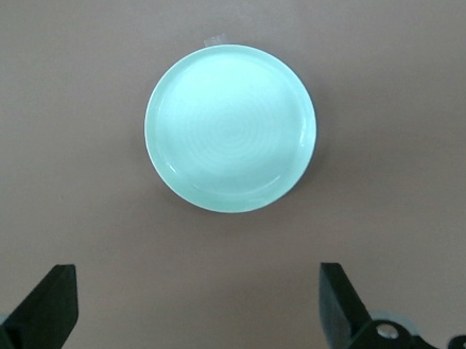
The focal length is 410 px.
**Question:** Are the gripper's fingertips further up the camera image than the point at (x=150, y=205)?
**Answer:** No.

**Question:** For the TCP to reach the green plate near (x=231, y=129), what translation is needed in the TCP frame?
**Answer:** Right: 0.018 m / up: 0.023 m / forward: 0.295 m.

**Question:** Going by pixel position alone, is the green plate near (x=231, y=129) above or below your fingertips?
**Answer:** Above.

